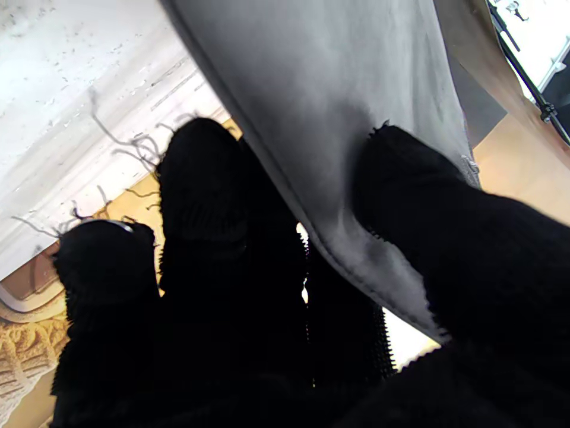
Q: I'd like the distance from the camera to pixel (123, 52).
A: 19.1cm
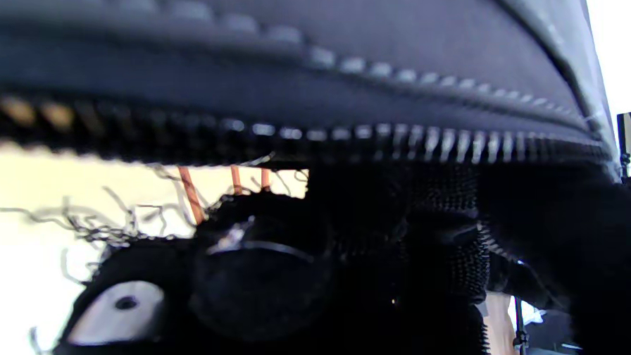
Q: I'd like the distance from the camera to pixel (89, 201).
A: 42.3cm
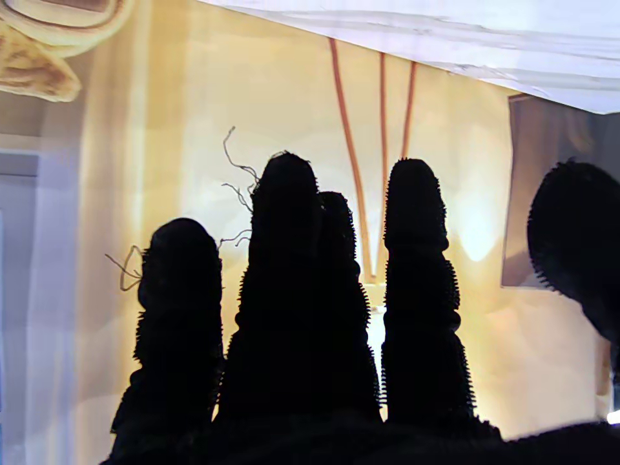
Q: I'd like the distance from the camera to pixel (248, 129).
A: 45.6cm
